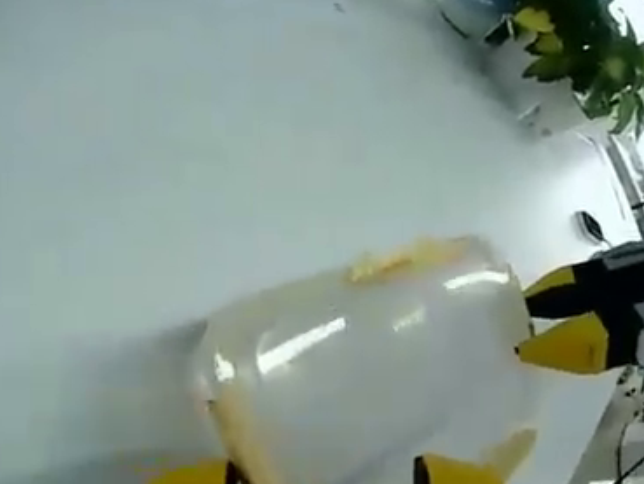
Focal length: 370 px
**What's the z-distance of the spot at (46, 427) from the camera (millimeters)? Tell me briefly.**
Approximately 110 mm.

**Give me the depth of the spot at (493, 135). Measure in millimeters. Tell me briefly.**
Looks like 451 mm.

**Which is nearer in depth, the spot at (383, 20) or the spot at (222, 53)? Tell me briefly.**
Closer: the spot at (222, 53)

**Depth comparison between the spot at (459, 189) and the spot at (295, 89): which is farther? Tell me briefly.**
The spot at (459, 189).

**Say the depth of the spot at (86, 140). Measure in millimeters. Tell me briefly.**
169 mm from the camera.

